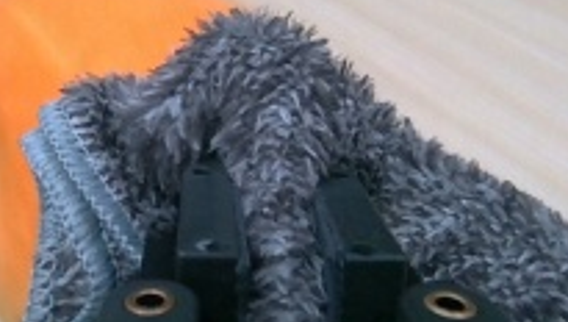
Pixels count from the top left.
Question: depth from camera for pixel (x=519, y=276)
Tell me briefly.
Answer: The picture puts pixel (x=519, y=276) at a depth of 0.098 m.

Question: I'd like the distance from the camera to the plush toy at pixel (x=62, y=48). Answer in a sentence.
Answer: The distance from the camera to the plush toy at pixel (x=62, y=48) is 0.136 m.

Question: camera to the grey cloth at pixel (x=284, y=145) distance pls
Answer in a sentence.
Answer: Measured from the camera, the grey cloth at pixel (x=284, y=145) is 0.098 m away.

